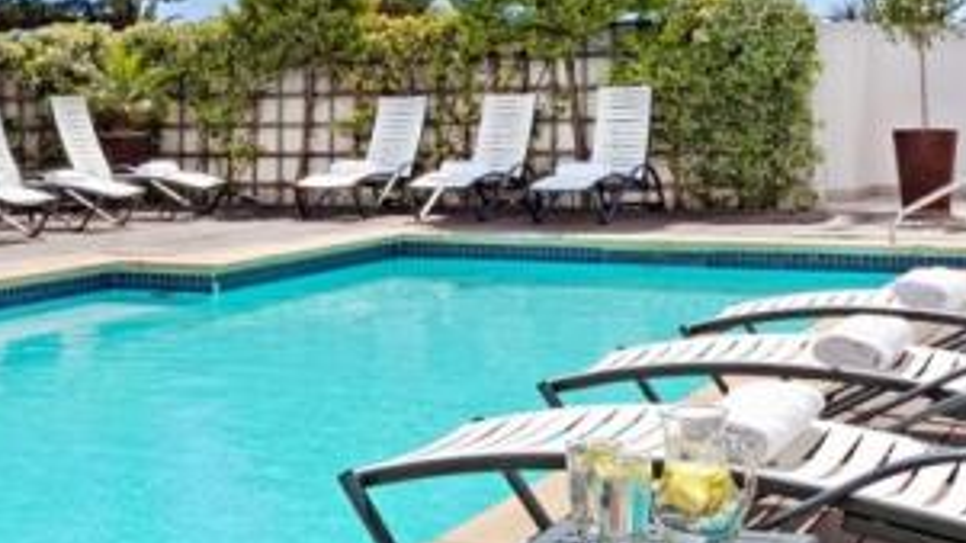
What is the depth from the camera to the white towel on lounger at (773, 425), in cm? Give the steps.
Opposite edges: (720, 405), (825, 405)
Physical size across the view: about 16.0 cm
Size in the image = 825 - 720 = 105 px
Focal length: about 1700 px
Distance = focal length * physical size / size in the image = 1700 * 16.0 / 105 = 259.0 cm
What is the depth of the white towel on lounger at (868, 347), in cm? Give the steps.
Opposite edges: (812, 338), (910, 346)
Physical size across the view: about 21.0 cm
Size in the image = sqrt((910 - 812)^2 + (346 - 338)^2) = 98 px
Distance = focal length * physical size / size in the image = 1700 * 21.0 / 98 = 364.3 cm
